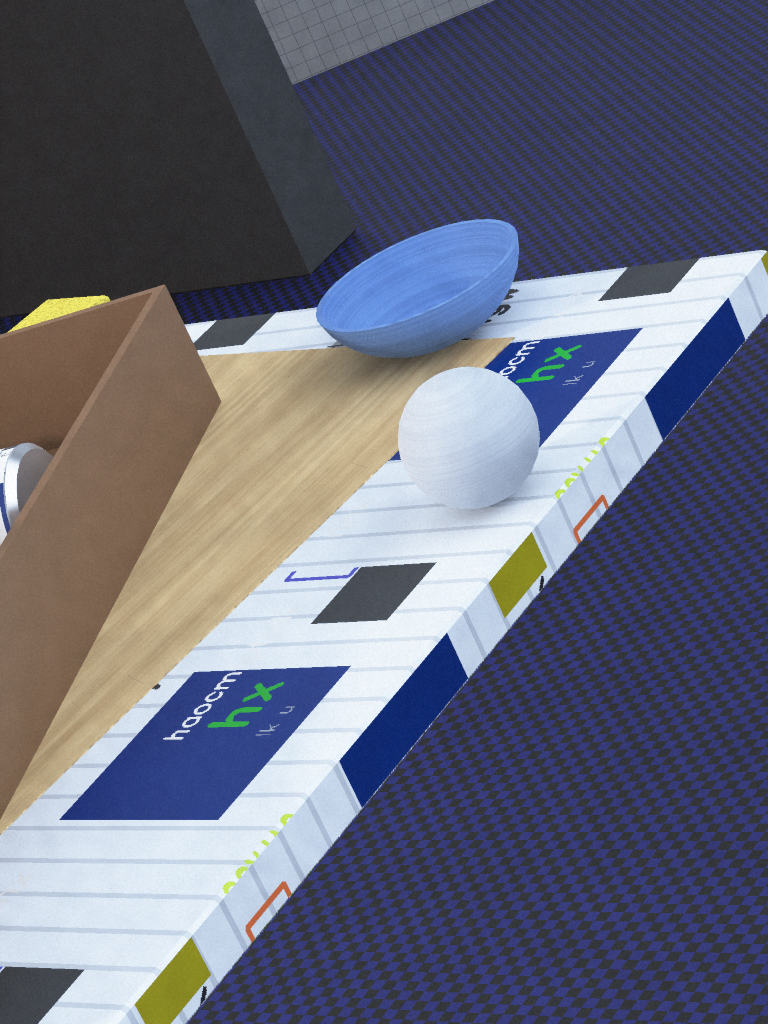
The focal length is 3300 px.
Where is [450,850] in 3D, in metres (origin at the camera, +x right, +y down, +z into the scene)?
(0.052, 0.263, 2.565)

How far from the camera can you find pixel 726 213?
3.46 metres

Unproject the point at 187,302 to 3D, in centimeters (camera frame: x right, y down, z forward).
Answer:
(-23.2, -24.7, 390.2)

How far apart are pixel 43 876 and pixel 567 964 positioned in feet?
3.27

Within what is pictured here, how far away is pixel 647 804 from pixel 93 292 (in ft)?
5.50

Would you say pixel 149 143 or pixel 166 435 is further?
pixel 149 143

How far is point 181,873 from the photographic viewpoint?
54.00 inches

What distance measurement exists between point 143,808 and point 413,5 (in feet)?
10.25

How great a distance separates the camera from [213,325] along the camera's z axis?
1.93 metres

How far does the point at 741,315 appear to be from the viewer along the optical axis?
1.67 meters

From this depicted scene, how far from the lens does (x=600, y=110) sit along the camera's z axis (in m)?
3.90

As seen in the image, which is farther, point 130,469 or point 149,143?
point 149,143

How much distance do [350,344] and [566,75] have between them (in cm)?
237.7

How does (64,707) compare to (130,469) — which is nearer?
(64,707)

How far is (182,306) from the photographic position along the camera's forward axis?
3.90 m

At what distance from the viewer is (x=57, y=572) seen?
5.211 ft

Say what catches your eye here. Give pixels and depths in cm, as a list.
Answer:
- bowl (421, 287): 180.6 cm

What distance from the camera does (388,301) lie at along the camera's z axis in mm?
1803
